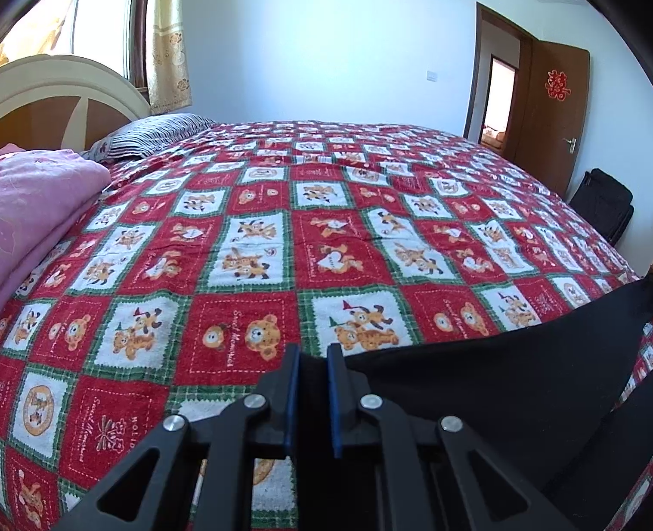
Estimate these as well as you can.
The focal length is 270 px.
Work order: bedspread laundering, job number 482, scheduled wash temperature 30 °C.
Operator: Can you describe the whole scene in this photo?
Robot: A bedroom is shown with a large bed covered by a red, white and green patchwork-style spread printed with cartoon bears. Pillows and pink bedding lie near the headboard on the left, while an open brown door and a black bag or chair are at the back right. Dark gripper jaws and a piece of black fabric are in the foreground.
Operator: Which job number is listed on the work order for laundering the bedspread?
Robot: The job number listed is 482.
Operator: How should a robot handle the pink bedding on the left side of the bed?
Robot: Pinch a fold of the soft fabric gently and lift it slowly so it doesn't snag or drag other bedding.
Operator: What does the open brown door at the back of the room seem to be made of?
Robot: It seems to be made of wood or a wood-look material.
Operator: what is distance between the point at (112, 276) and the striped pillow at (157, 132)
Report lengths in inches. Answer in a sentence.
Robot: It's about 31.5 in.
